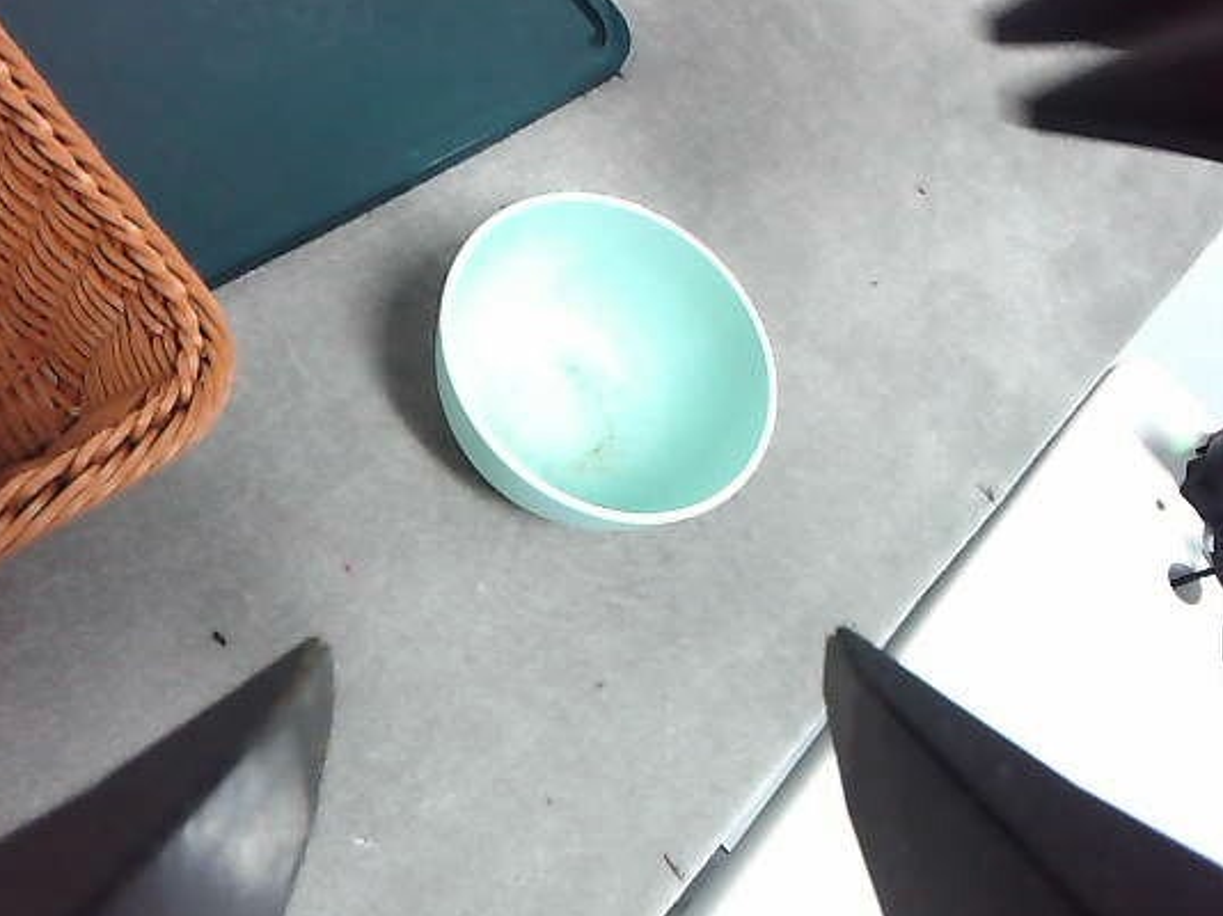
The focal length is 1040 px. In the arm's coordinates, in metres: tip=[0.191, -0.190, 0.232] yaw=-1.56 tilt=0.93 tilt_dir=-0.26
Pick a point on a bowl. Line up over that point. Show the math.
Bowl: at (603, 353)
Where the gripper would land: (339, 872)
Gap right in the image ≈ 0.080 m
Gap up in the image ≈ 0.189 m
Image right, in the arm's axes = (cos(yaw), sin(yaw)) = (cos(-1.56), sin(-1.56)) = (0.011, -1.000)
Image up, in the arm's axes = (-sin(yaw), cos(yaw)) = (1.000, 0.011)
Move = gap right · image right + gap up · image up = 0.080 · (0.011, -1.000) + 0.189 · (1.000, 0.011) = (0.190, -0.078) m
Target = tip + move = (0.191, -0.190) + (0.190, -0.078) = (0.381, -0.268) m
Length of the move = √(0.190² + (-0.078)²) = 0.205 m
Already lined up (within 0.02 m)? 0.205 ≥ 0.02, so no
